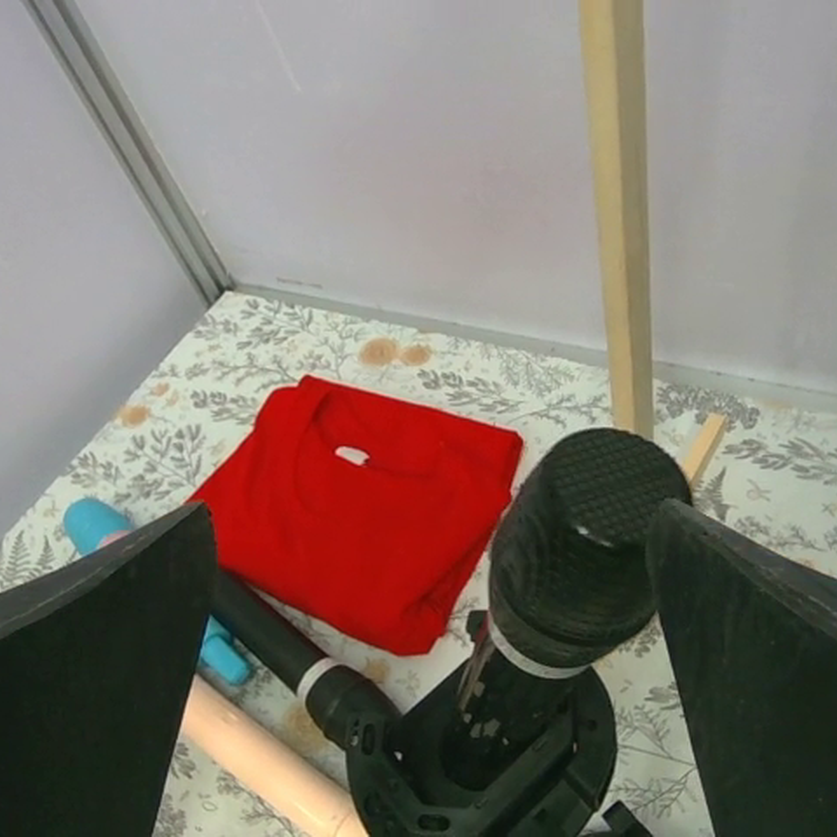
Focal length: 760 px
Does the ray from the fingers go within 50 millimetres of the black microphone at (581, 539)? Yes or no?
yes
What distance is the wooden post at (616, 210) from the robot's fingertips? Answer in a sentence.
The fingertips are 186 millimetres from the wooden post at (616, 210).
With respect to the gripper, is the round-based stand at (480, 759) located on the left or on the right? Answer in a sentence.
The answer is right.
Report the distance the black microphone at (581, 539) lies ahead of the fingertips along the gripper's heading. Tell me briefly.
Approx. 5 millimetres.
